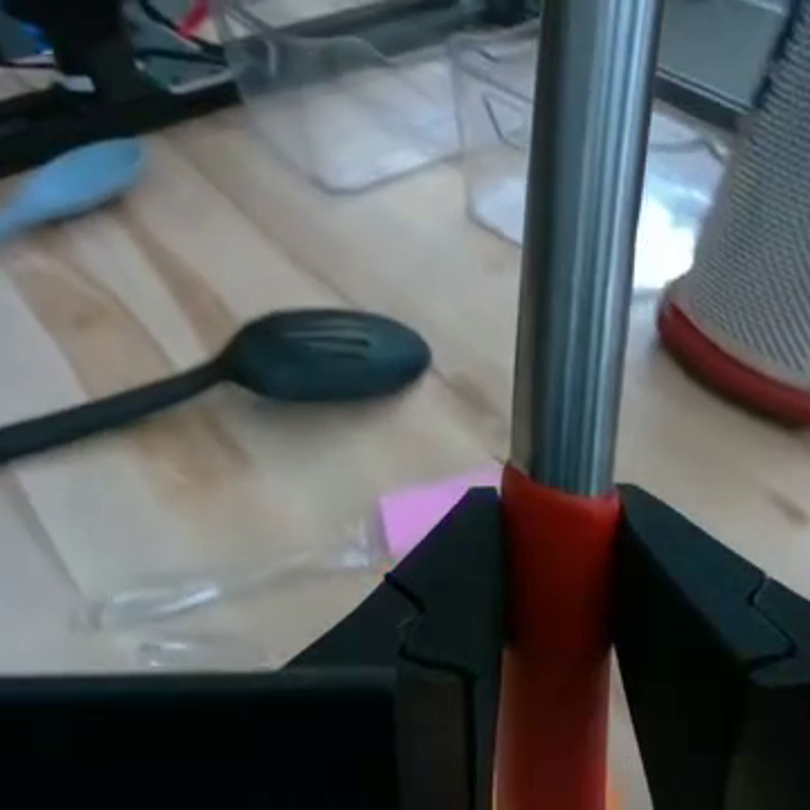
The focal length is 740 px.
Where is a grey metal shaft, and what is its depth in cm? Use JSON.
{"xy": [597, 32], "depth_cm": 8.1}
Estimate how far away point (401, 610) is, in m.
0.07
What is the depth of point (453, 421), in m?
0.37
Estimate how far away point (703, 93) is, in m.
0.60
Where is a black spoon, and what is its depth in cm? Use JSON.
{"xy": [307, 356], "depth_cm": 35.8}
